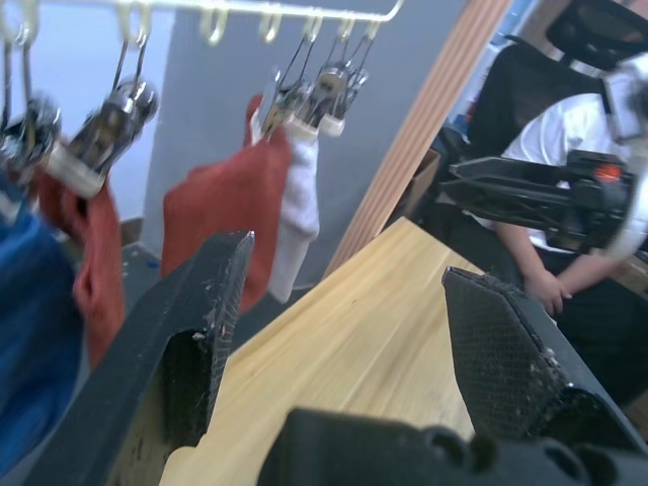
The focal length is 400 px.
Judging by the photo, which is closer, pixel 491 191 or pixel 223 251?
pixel 223 251

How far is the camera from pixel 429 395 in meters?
0.38

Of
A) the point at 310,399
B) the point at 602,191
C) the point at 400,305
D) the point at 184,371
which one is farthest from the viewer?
the point at 400,305

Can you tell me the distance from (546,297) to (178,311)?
1.20 metres

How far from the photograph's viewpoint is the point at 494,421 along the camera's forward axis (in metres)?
0.07

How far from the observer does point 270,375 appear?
36.4 centimetres

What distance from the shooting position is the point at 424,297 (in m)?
0.51

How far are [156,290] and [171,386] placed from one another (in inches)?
0.66

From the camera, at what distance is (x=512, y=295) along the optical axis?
0.252 ft

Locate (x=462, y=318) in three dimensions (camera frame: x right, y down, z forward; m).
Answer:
(0.032, 0.017, 0.091)

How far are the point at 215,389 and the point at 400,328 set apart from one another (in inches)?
15.66

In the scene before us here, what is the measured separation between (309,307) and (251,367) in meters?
0.10

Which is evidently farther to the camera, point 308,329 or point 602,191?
point 308,329

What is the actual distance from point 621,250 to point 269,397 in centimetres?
27.9

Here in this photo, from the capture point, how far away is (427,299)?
0.51 m

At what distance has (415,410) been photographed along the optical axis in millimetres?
364

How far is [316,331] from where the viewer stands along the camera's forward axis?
16.52 inches

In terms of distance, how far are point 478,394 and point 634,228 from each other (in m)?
0.21

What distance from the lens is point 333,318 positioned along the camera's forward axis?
44.0cm

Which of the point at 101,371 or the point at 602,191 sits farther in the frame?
the point at 602,191

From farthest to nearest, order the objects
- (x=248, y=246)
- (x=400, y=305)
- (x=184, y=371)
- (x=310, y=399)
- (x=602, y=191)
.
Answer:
1. (x=400, y=305)
2. (x=310, y=399)
3. (x=602, y=191)
4. (x=248, y=246)
5. (x=184, y=371)

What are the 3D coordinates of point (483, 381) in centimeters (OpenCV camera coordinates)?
(3.2, 2.8, 8.0)

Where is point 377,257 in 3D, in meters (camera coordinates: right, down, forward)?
(0.073, 0.020, 0.556)
